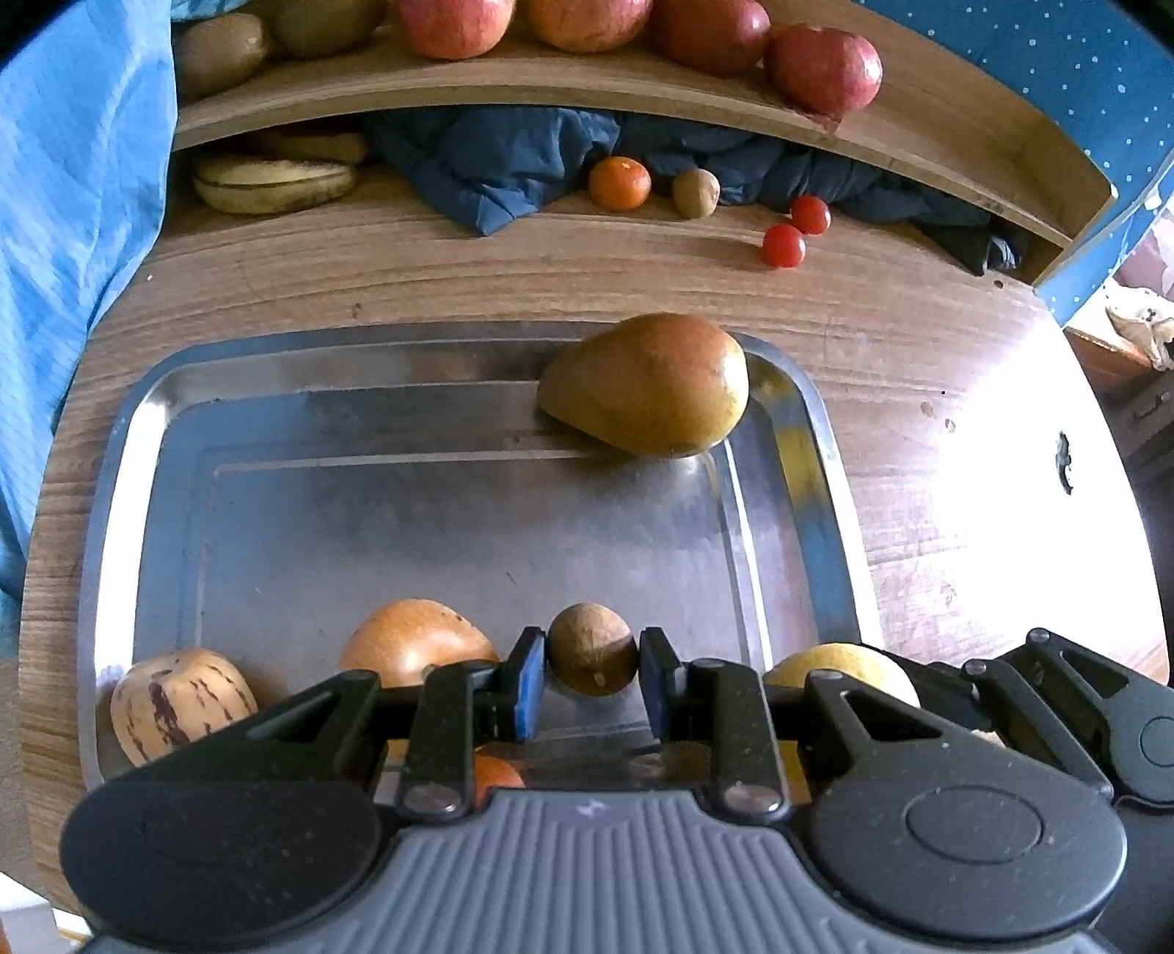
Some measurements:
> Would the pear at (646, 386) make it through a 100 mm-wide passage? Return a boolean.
true
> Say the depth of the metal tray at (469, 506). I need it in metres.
0.192 m
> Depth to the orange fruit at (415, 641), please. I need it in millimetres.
136 mm
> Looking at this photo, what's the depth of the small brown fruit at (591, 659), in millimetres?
141 mm
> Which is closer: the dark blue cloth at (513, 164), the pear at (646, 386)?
the pear
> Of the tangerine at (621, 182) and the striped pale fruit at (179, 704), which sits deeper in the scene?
the tangerine
